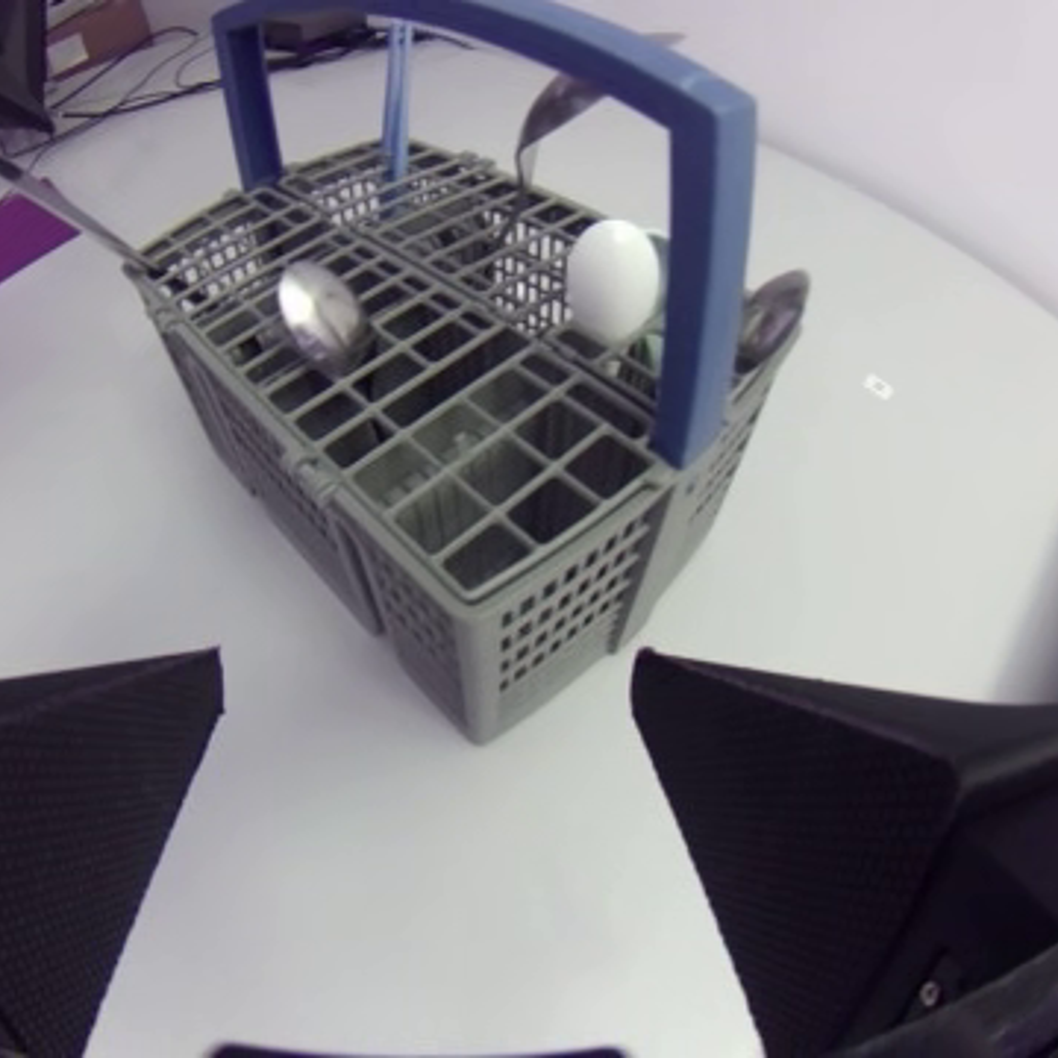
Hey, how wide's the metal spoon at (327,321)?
around 2.2 cm
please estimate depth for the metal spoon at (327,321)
around 18.5 cm
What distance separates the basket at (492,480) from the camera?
around 16.8 cm
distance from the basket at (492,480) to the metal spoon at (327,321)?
around 6.6 cm
